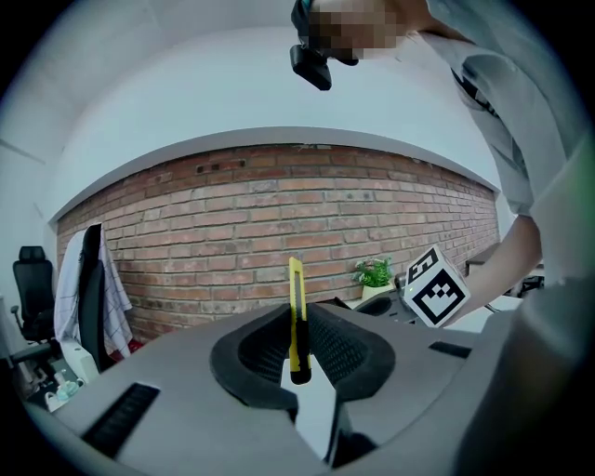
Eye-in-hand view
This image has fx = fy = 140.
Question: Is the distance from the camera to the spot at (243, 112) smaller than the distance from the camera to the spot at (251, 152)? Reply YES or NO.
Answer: YES

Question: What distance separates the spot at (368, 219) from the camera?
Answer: 58.7 centimeters

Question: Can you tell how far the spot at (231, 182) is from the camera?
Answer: 53.3 centimeters

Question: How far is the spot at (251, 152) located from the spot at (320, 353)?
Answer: 69.0 centimeters

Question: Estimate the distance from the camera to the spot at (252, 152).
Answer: 54.9 centimeters

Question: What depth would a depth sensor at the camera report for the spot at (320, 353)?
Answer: 8.6 centimeters

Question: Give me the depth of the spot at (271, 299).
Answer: 51.9 centimeters

